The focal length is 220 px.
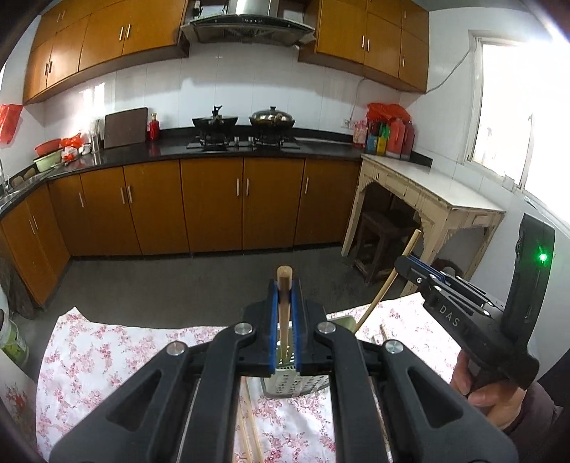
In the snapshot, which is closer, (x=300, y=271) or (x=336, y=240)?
(x=300, y=271)

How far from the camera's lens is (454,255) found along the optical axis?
1346 mm

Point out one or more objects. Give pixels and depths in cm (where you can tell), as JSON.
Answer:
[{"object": "floral tablecloth", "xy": [107, 356]}, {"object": "wooden chopstick", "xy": [284, 306], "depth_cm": 12.0}, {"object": "perforated metal holder", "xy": [289, 386], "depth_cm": 25.3}, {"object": "worn side table", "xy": [428, 189], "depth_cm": 81.1}]

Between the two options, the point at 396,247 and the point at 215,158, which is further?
the point at 396,247

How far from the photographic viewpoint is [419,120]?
1541 mm

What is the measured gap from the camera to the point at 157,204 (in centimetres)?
119.6

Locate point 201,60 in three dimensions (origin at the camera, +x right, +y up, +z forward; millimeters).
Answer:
(-635, 1325, 1202)

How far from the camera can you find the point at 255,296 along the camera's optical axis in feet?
4.098

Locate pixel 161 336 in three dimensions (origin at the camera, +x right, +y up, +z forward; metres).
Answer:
(-0.241, -0.204, 0.344)

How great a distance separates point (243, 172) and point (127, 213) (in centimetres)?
81.4

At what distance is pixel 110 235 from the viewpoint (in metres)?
1.188

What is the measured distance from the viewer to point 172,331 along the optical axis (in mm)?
361

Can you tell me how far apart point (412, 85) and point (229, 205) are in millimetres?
1798

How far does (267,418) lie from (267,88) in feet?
6.184

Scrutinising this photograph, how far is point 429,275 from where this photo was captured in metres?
0.158

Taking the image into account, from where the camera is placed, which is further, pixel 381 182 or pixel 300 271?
pixel 300 271

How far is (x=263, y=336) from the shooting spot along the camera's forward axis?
0.255 feet

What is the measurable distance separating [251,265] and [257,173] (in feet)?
2.039
